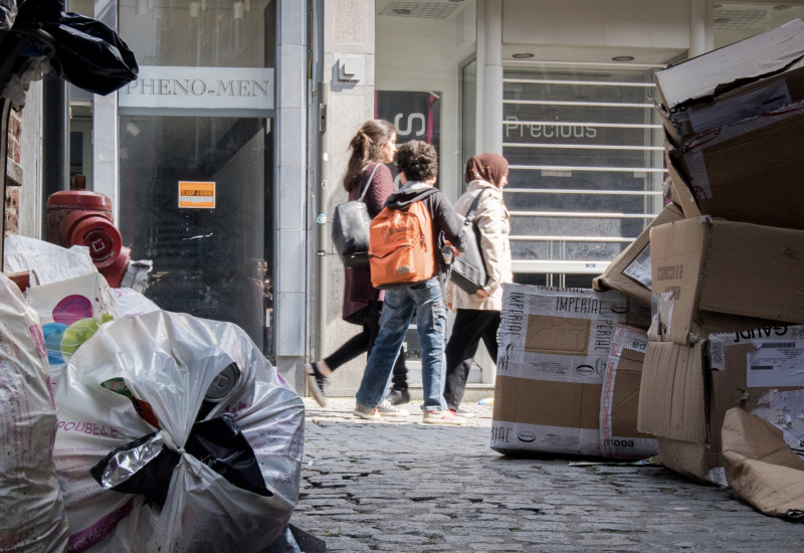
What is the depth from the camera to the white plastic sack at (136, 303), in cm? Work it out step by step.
Opposite edges: (118, 313), (160, 307)
True size across the line of sight ≈ 16.3 cm
Size in pixels = √((160 - 118)² + (313 - 307)²) = 42 px
Focal length ≈ 1050 px
Depth = focal length · true size / size in pixels = 1050 · 16.3 / 42 = 407.5 cm
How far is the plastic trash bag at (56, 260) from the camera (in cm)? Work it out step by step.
Opposite edges: (4, 254), (97, 271)
True size across the line of sight ≈ 36.6 cm
Size in pixels = √((97 - 4)² + (271 - 254)²) = 95 px
Depth = focal length · true size / size in pixels = 1050 · 36.6 / 95 = 404.5 cm
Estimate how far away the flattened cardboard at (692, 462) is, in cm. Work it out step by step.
Opposite edges: (657, 451), (724, 468)
True size across the line of sight ≈ 27.4 cm
Size in pixels = √((724 - 657)² + (468 - 451)²) = 69 px
Depth = focal length · true size / size in pixels = 1050 · 27.4 / 69 = 417.0 cm
